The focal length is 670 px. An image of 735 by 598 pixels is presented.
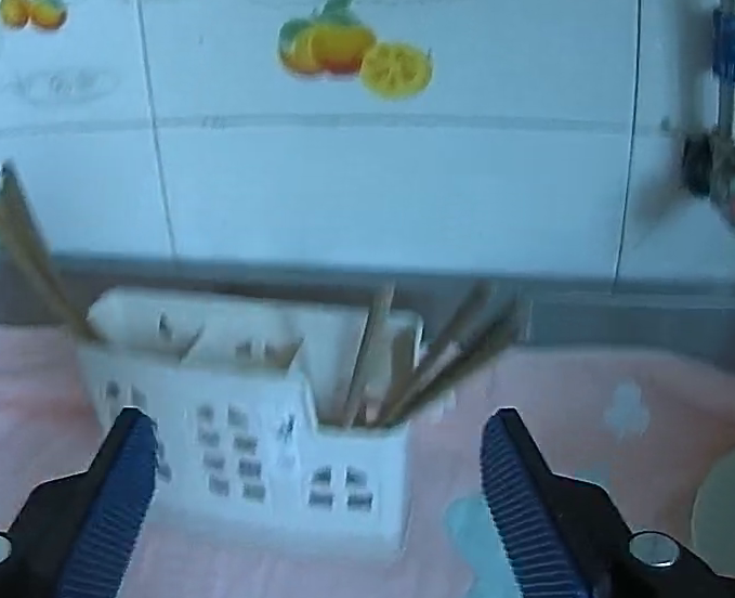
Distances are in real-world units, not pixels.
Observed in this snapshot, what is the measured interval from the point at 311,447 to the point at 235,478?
5.7 cm

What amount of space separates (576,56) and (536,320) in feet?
0.58

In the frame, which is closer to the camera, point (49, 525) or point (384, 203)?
point (49, 525)

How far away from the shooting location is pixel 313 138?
435 millimetres

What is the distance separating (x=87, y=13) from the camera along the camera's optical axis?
16.18 inches

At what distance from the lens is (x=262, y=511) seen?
37.9 centimetres

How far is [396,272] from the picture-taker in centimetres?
47.3

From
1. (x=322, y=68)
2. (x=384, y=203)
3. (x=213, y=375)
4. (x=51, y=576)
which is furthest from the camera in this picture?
(x=384, y=203)

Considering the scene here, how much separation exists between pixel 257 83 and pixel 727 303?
1.172ft

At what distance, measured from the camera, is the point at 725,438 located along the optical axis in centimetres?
42.0

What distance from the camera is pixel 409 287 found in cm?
45.8

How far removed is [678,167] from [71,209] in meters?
0.46

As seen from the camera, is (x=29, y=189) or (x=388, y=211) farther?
(x=29, y=189)

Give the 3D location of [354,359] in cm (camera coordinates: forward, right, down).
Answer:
(38.1, -0.7, 3.4)

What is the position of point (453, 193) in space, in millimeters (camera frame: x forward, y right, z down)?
(440, 58, -70)

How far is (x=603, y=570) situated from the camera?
7.9cm

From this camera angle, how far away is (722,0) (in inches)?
12.45

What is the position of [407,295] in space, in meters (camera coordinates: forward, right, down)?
(0.456, 0.027, -0.002)

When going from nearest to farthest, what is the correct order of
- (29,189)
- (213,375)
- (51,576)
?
(51,576) < (213,375) < (29,189)

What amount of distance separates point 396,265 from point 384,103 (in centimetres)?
11.7

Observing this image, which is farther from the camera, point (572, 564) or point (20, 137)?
point (20, 137)

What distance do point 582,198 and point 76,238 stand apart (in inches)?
15.46

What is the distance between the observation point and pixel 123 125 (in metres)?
0.45
